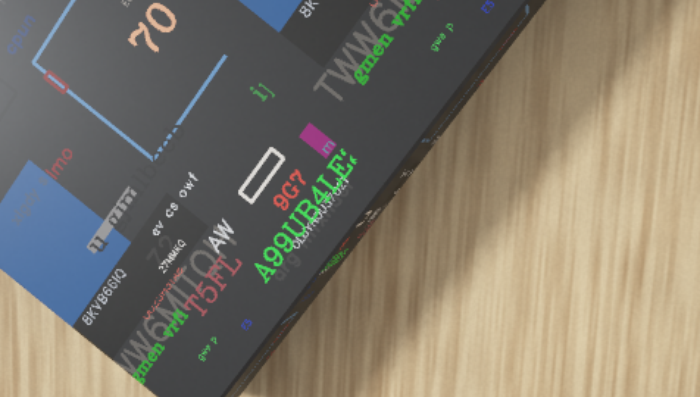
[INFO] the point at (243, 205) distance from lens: 18 cm
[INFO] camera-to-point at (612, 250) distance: 19 cm
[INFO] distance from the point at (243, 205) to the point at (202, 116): 2 cm
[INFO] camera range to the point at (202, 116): 18 cm
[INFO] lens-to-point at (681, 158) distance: 19 cm
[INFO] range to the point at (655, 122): 19 cm
